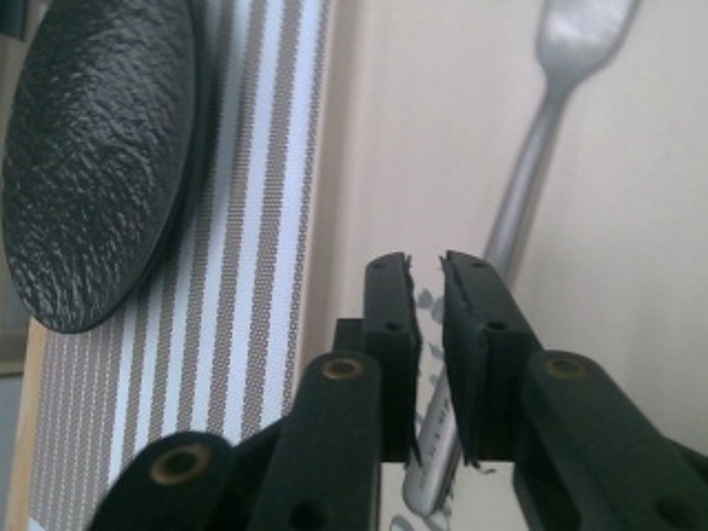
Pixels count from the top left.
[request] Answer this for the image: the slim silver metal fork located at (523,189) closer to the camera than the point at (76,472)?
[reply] yes
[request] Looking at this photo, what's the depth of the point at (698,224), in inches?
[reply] 4.3 in
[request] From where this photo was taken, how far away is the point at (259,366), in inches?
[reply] 7.7 in
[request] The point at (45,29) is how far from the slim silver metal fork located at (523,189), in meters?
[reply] 0.314 m
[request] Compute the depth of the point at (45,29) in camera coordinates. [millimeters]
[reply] 300 mm
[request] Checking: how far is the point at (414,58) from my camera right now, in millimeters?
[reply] 159 mm
